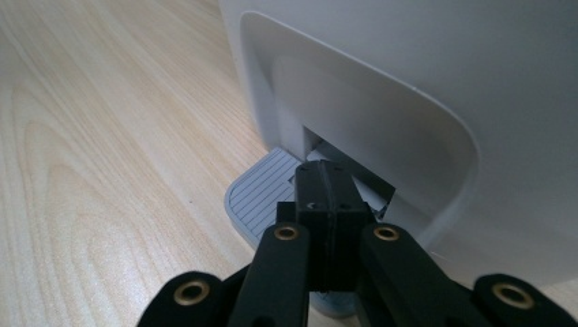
What's the camera depth reading for the grey ribbed pedal at (263,195)? Answer in mm. Roughly is fine. Answer in JSON.
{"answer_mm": 103}

How much more depth does the spot at (85,112) have than the spot at (559,211)? Answer in mm. Roughly is fine. Answer in JSON.
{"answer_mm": 114}

Determine whether the spot at (401,260) is positioned at a distance of less than 100 mm from the camera. Answer in JSON.
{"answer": true}

Give me the range from the camera to the spot at (98,154). Answer in mm. Roughly is fine. Answer in JSON.
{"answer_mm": 148}

Who is nearer to the camera, the spot at (383,191) or the spot at (259,128)? Answer in JSON.
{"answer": "spot at (383,191)"}

Has the spot at (285,149) got more than 230 mm of space between it and the camera? Answer in JSON.
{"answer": false}

